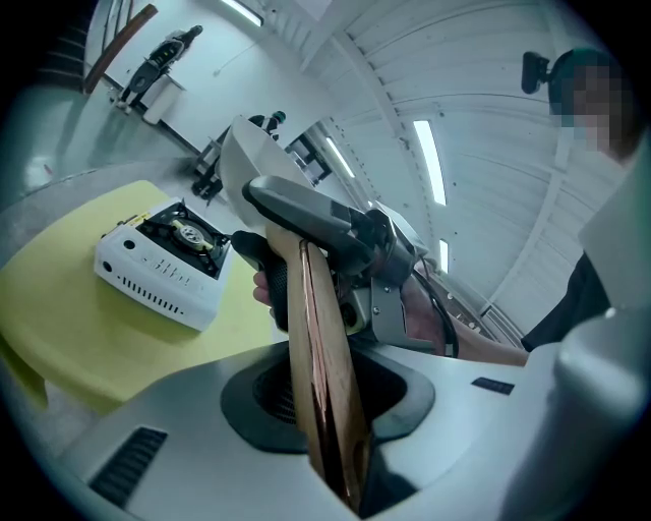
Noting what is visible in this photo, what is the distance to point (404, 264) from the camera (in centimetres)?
13.1

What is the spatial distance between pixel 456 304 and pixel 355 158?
4735 millimetres

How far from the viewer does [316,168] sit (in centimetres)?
481.9

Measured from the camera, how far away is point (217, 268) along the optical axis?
32.9cm

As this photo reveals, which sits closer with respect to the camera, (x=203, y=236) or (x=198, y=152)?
(x=203, y=236)

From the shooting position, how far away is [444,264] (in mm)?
2890

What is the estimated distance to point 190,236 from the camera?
317mm

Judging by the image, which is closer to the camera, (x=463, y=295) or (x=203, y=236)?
(x=203, y=236)

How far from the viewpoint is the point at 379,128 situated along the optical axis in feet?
6.762

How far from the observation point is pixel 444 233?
107.75 inches

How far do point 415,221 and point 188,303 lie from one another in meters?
4.280

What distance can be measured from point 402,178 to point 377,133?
39.56 inches

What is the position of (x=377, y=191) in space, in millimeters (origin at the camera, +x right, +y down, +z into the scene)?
(1535, -2055, 4116)

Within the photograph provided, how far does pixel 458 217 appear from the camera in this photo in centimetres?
206.5

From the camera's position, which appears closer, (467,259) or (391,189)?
(467,259)

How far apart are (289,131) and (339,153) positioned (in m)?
1.267

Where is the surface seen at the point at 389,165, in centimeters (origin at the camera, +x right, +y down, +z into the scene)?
(131.5, -199.7, 272.5)
